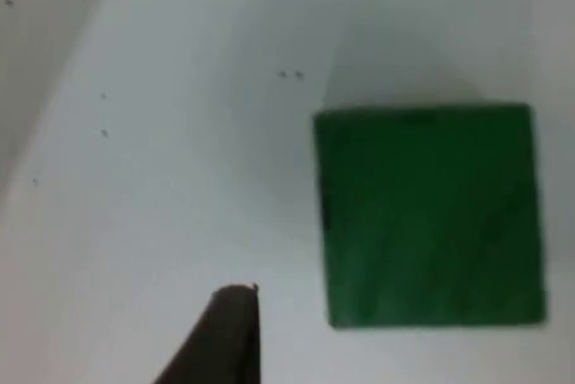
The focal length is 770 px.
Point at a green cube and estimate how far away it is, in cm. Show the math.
Position in the image: (431, 216)
Edge pixels: (424, 105), (436, 325)
Size in pixels = sqrt((436 - 424)^2 + (325 - 105)^2) = 220 px
Real size ≈ 5.0 cm
Depth = focal length * real size / size in pixels = 770 * 5.0 / 220 = 17.5 cm
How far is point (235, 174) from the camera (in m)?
0.227
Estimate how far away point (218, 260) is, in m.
0.228
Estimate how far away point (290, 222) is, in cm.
22.6
